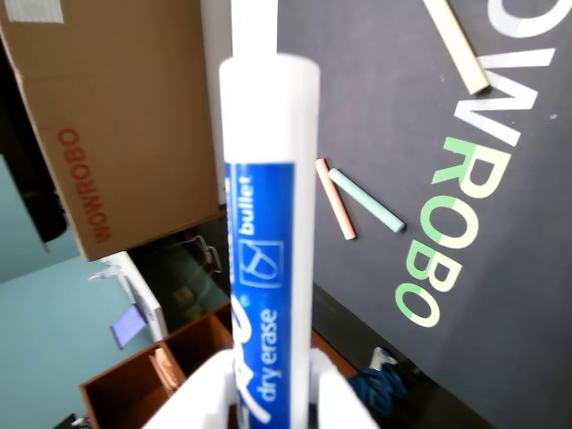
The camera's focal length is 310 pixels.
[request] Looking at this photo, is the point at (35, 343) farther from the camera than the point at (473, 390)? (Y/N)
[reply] Y
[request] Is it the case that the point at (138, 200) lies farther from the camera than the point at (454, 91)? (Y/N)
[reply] Y
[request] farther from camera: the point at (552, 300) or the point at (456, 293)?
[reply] The point at (456, 293)
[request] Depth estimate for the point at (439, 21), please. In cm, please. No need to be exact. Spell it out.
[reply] Eighteen centimetres
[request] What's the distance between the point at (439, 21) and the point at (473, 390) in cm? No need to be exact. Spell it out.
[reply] Twenty-seven centimetres
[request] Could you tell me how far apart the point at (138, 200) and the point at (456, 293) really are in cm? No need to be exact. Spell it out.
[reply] Forty-three centimetres
